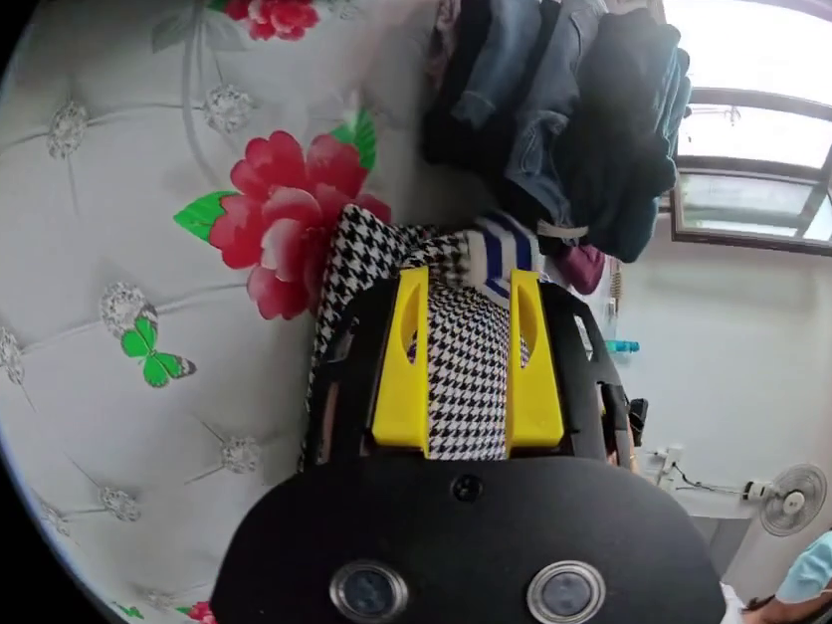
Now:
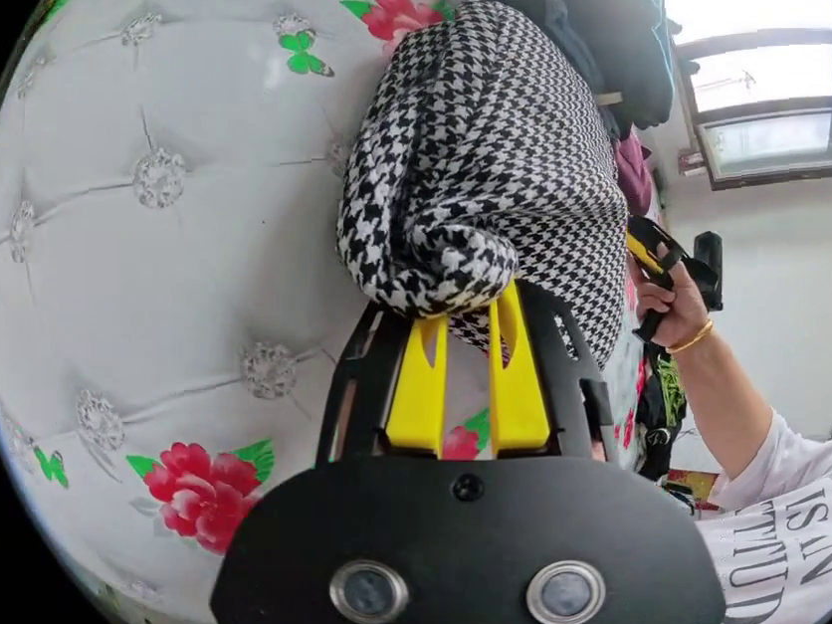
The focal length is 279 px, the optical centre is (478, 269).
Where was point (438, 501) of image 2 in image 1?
on the gripper
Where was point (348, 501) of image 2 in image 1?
on the gripper
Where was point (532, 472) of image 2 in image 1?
on the gripper
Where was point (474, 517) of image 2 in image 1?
on the gripper
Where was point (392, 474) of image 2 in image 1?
on the gripper
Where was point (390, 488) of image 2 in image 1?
on the gripper
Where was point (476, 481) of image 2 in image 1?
on the gripper
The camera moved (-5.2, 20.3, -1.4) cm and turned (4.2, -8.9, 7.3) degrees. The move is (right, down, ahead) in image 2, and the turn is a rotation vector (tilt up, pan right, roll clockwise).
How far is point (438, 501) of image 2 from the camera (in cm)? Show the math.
In image 1: it moves with the camera, so can't triangulate
Depth by eye ≈ 4.2 cm
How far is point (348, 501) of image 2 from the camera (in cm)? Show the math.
In image 1: it moves with the camera, so can't triangulate
Depth by eye ≈ 4.0 cm
